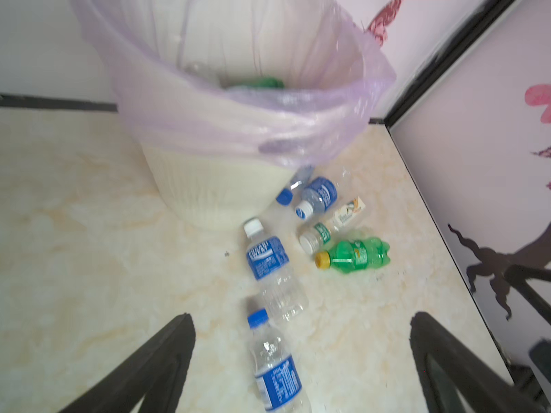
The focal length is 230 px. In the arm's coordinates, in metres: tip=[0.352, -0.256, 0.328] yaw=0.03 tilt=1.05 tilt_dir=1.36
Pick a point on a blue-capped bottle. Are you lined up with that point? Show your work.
Blue-capped bottle: pixel (277, 376)
Going straight down, the gripper lands at: (219, 340)
Gap right in the picture ≈ 0.076 m
Gap up in the picture ≈ -0.040 m
Picture right, in the arm's axes = (cos(yaw), sin(yaw)) = (cos(0.03), sin(0.03)) = (1.000, 0.030)
Picture up, in the arm's axes = (-sin(yaw), cos(yaw)) = (-0.030, 1.000)
Move = gap right · picture right + gap up · picture up = 0.076 · (1.000, 0.030) + (-0.040) · (-0.030, 1.000) = (0.077, -0.038) m
Goal = tip + move = (0.352, -0.256) + (0.077, -0.038) = (0.429, -0.294) m
Distance to move = √(0.077² + (-0.038)²) = 0.086 m
Lined up (within 0.02 m)? 0.086 ≥ 0.02, so no
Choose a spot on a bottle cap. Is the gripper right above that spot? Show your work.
Bottle cap: pixel (258, 317)
Going straight down, the gripper lands at: (219, 340)
Gap right in the picture ≈ 0.051 m
Gap up in the picture ≈ 0.027 m
Picture right, in the arm's axes = (cos(yaw), sin(yaw)) = (cos(0.03), sin(0.03)) = (1.000, 0.030)
Picture up, in the arm's axes = (-sin(yaw), cos(yaw)) = (-0.030, 1.000)
Move = gap right · picture right + gap up · picture up = 0.051 · (1.000, 0.030) + 0.027 · (-0.030, 1.000) = (0.050, 0.029) m
Goal = tip + move = (0.352, -0.256) + (0.050, 0.029) = (0.402, -0.227) m
Distance to move = √(0.050² + 0.029²) = 0.058 m
Lined up (within 0.02 m)? 0.058 ≥ 0.02, so no
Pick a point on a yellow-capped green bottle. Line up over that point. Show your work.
Yellow-capped green bottle: pixel (352, 255)
Going straight down, the gripper lands at: (219, 340)
Gap right in the picture ≈ 0.214 m
Gap up in the picture ≈ 0.126 m
Picture right, in the arm's axes = (cos(yaw), sin(yaw)) = (cos(0.03), sin(0.03)) = (1.000, 0.030)
Picture up, in the arm's axes = (-sin(yaw), cos(yaw)) = (-0.030, 1.000)
Move = gap right · picture right + gap up · picture up = 0.214 · (1.000, 0.030) + 0.126 · (-0.030, 1.000) = (0.210, 0.132) m
Goal = tip + move = (0.352, -0.256) + (0.210, 0.132) = (0.562, -0.124) m
Distance to move = √(0.210² + 0.132²) = 0.248 m
Lined up before moving (within 0.02 m)? 0.248 ≥ 0.02, so no
